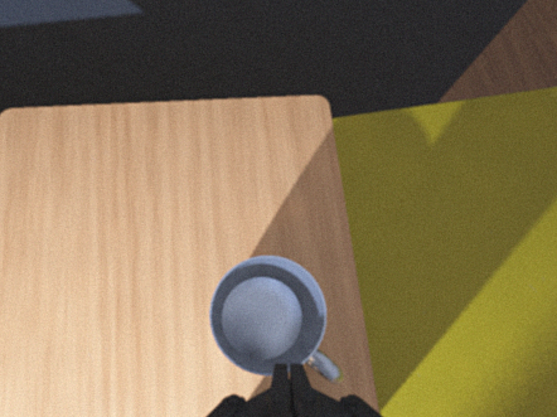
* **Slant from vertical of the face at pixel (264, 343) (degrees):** 90
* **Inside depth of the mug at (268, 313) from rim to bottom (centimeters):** 5.8
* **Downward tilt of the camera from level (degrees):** 71
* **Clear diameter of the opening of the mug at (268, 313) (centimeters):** 6.8
